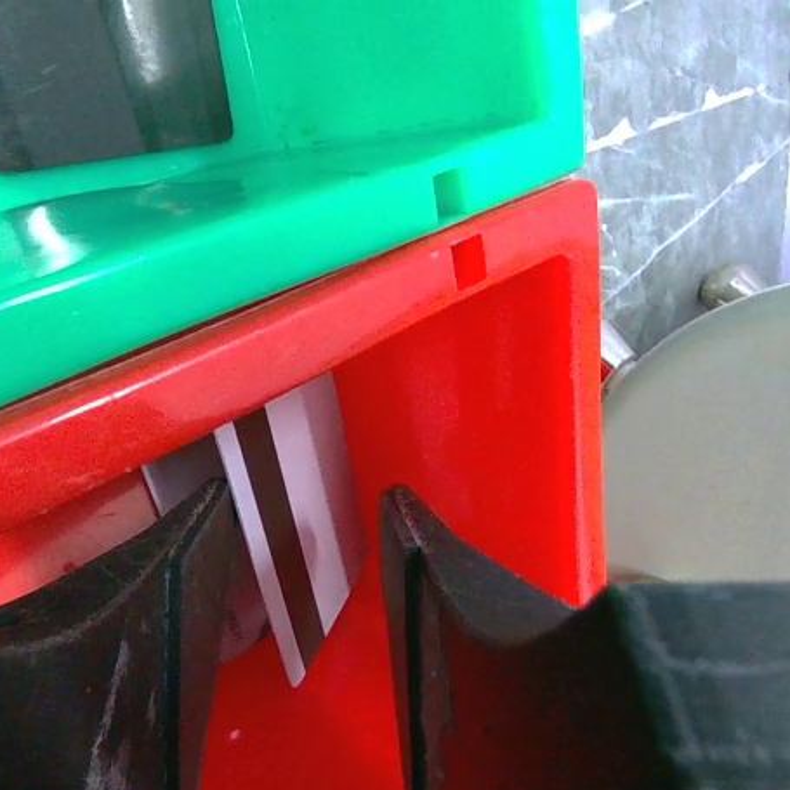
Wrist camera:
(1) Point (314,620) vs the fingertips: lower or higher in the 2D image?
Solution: lower
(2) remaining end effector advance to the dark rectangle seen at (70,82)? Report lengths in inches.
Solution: 1.9
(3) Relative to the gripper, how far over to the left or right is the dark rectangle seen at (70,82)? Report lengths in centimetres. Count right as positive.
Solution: -4.7
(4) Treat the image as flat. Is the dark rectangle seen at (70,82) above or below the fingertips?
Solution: above
